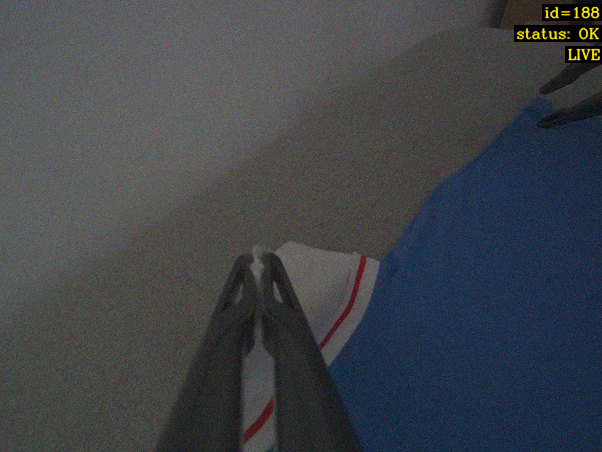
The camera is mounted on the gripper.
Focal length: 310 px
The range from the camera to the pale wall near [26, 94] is 26 cm.
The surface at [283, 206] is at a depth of 30 cm.
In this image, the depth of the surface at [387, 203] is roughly 28 cm.
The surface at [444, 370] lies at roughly 19 cm from the camera.
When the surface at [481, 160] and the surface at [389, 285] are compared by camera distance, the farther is the surface at [481, 160].
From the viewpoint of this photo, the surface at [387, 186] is 29 cm away.
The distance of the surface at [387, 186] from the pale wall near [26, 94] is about 36 cm.
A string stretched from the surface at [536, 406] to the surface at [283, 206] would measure 22 cm.
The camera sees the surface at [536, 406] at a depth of 18 cm.
